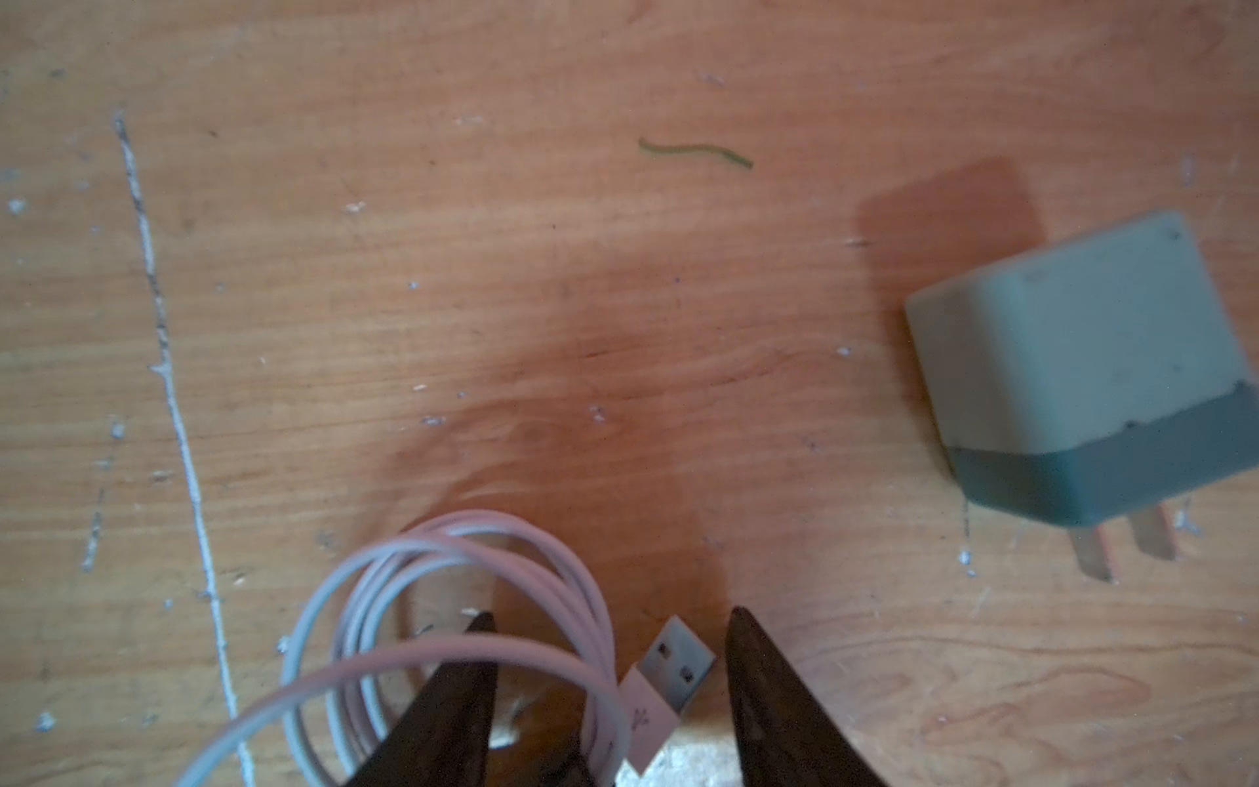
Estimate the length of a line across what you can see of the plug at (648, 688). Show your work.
True size ≈ 1.5 cm
Endpoints: (627, 673), (681, 712)
Apparent size = sqrt((681 - 627)^2 + (712 - 673)^2) = 67 px
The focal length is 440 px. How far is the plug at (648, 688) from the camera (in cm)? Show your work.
Depth = focal length * true size / apparent size = 440 * 1.5 / 67 = 9.9 cm
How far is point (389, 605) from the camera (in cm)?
9.8
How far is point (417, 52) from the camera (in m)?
0.10
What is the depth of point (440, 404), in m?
0.10
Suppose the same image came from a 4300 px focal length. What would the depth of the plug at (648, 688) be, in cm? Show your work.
Depth = focal length * true size / apparent size = 4300 * 1.5 / 67 = 96.3 cm
